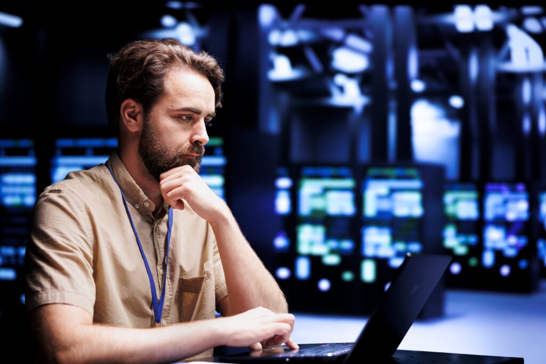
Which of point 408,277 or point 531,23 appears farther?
point 531,23

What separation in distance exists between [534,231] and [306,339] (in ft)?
17.1

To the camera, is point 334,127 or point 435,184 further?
point 334,127

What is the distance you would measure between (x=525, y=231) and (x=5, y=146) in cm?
735

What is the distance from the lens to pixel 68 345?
5.12ft

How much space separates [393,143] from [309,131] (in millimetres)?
5854

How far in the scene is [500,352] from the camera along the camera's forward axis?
5684mm

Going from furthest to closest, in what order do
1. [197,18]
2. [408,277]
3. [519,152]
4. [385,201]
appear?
[519,152], [197,18], [385,201], [408,277]

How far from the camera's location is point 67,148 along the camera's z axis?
17.8ft

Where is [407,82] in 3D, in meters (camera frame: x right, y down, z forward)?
(1.85, -1.37, 9.25)

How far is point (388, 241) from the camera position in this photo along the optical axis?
298 inches

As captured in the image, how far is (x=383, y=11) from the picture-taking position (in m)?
9.38

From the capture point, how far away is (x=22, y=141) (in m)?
5.54

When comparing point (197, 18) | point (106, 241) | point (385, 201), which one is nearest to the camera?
point (106, 241)

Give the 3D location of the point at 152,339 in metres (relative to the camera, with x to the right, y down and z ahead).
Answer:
(-0.28, 0.37, 1.58)

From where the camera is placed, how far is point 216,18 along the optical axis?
642 cm

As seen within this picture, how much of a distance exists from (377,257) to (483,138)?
19.8 feet

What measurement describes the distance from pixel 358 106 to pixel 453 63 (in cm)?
425

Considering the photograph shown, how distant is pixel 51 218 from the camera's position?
5.73ft

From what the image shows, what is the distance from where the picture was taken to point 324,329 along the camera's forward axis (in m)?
6.86

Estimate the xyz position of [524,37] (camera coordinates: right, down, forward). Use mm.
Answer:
(3952, -2267, 10586)

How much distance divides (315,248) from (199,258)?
5844 millimetres

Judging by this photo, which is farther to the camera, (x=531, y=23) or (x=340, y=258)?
(x=531, y=23)
